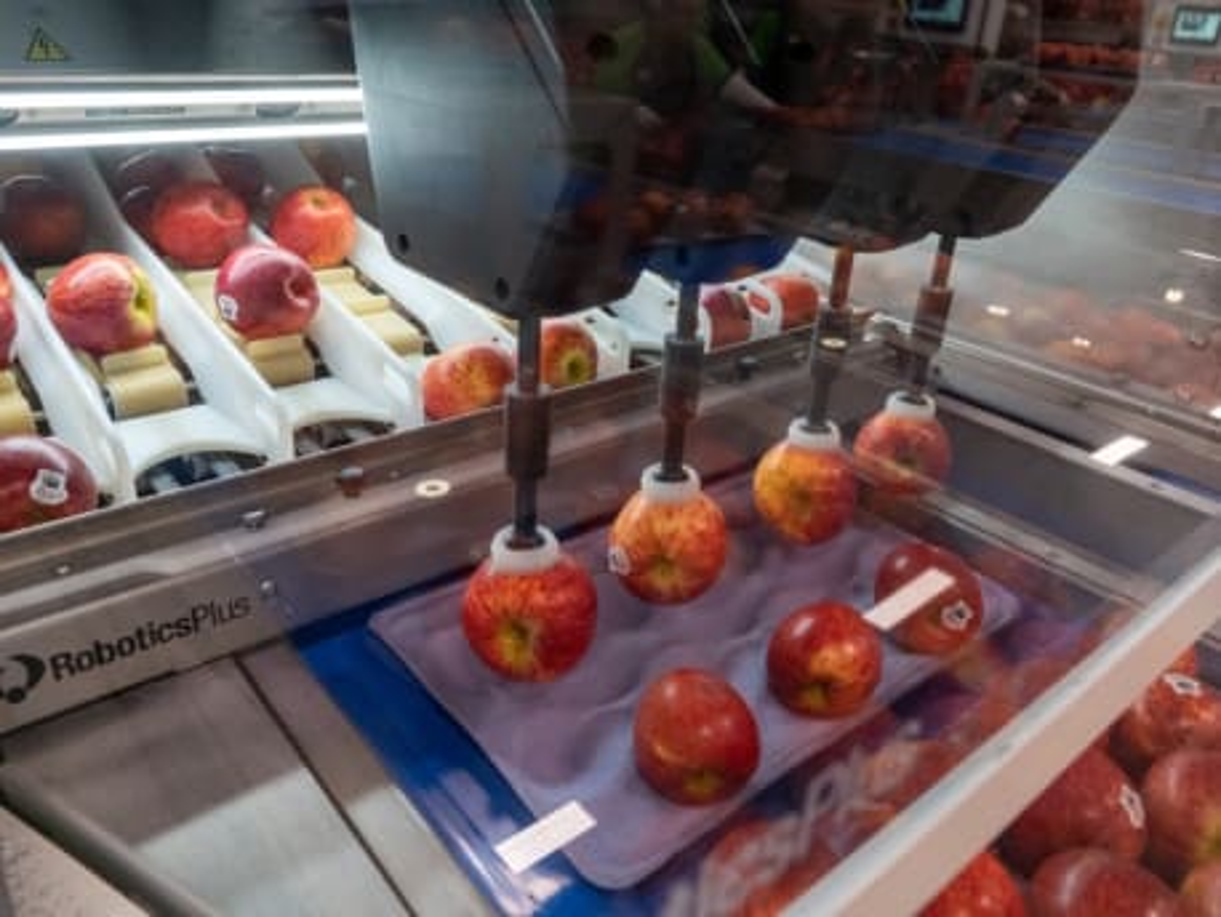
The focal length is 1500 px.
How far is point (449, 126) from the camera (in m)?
0.689
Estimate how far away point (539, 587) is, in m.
0.842
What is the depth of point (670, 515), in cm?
92.0
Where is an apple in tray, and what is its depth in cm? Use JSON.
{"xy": [529, 611], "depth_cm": 84.6}
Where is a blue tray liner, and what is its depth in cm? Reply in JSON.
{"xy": [627, 659], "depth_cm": 90.9}
